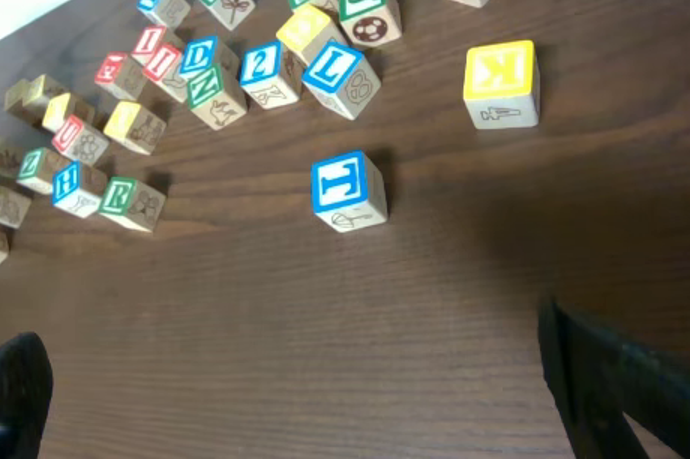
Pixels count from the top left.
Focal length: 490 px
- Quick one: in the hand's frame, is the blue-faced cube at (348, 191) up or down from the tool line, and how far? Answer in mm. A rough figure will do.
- The TCP, moving up or down in the gripper's own frame to center on the blue-faced cube at (348, 191), needs to go 33 mm down.
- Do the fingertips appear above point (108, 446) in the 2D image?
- Yes.
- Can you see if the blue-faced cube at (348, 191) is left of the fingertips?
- no
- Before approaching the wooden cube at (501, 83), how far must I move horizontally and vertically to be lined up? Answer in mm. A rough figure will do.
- Needs 102 mm right and 21 mm up to point at the wooden cube at (501, 83).
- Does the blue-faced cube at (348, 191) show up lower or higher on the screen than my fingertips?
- The blue-faced cube at (348, 191) is higher in the image.
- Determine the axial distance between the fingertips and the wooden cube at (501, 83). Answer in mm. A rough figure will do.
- Estimated 154 mm.
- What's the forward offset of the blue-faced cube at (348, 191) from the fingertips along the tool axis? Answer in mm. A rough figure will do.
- 151 mm along the approach axis.
